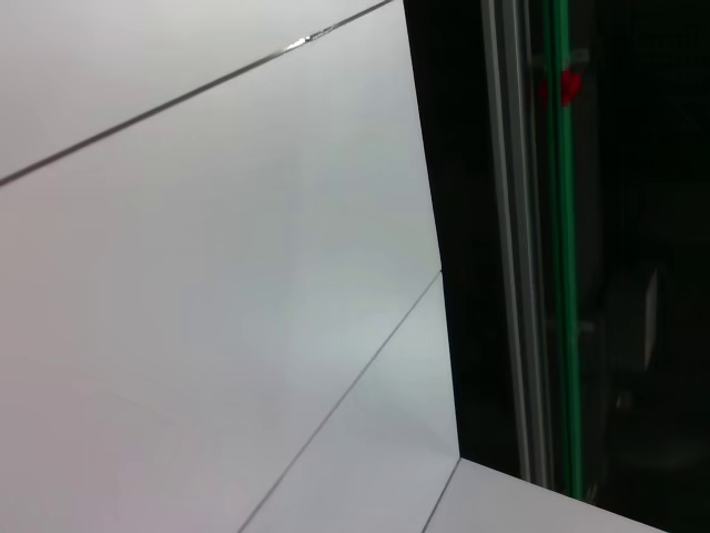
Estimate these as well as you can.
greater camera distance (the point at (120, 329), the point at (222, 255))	the point at (222, 255)
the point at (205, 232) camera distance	0.628 m
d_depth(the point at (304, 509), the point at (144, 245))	0.234 m
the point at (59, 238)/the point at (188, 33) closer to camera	the point at (59, 238)
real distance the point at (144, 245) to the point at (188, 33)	0.188 m
